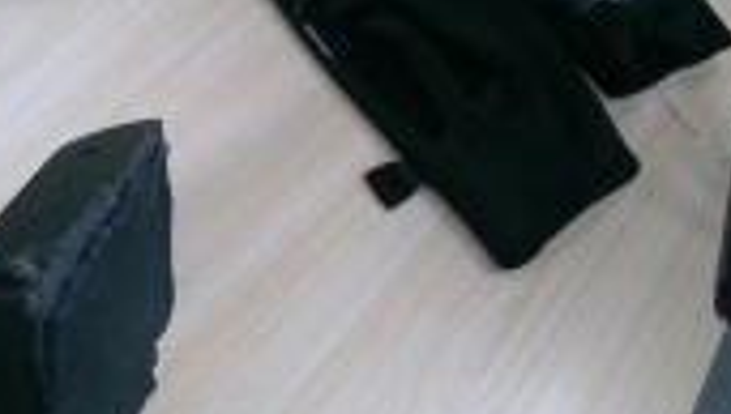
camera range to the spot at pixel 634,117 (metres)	0.368
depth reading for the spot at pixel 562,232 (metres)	0.320
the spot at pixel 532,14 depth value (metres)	0.347
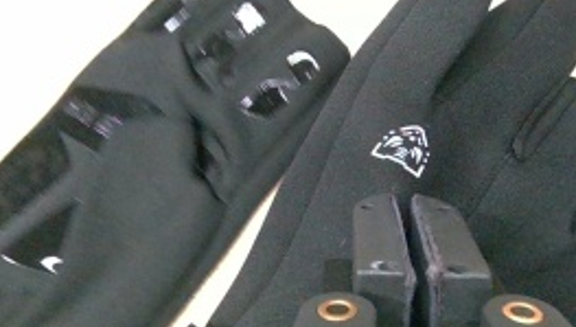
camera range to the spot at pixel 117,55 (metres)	0.195
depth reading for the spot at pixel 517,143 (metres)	0.116
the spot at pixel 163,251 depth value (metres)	0.153
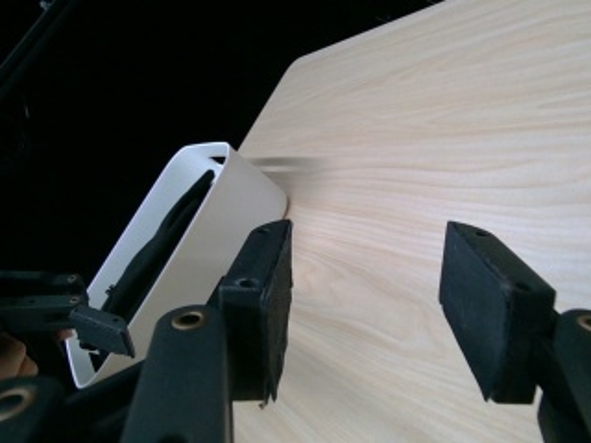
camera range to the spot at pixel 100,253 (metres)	1.126
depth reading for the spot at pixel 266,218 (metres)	0.441
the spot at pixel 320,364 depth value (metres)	0.311
